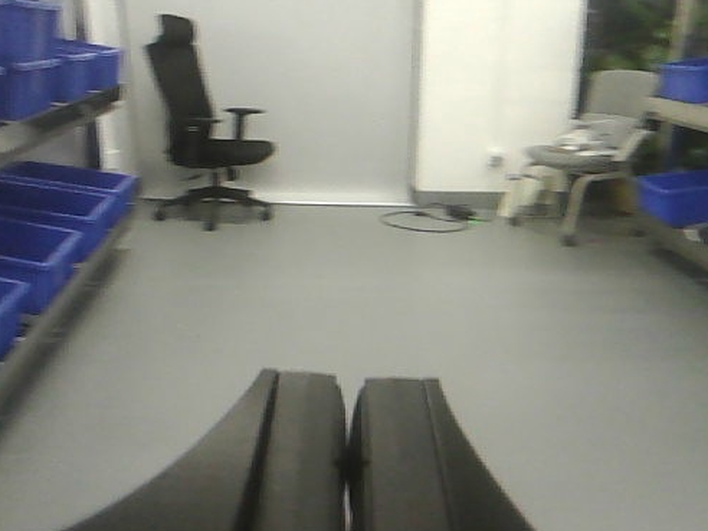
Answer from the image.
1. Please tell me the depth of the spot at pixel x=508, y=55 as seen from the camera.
about 4.10 meters
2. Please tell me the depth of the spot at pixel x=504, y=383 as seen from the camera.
about 2.13 meters
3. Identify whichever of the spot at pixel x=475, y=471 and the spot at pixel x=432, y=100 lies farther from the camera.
the spot at pixel x=432, y=100
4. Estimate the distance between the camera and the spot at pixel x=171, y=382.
about 2.12 meters
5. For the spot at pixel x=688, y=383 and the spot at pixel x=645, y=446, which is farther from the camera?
the spot at pixel x=688, y=383
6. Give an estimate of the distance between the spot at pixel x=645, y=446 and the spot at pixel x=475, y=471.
about 1.89 meters
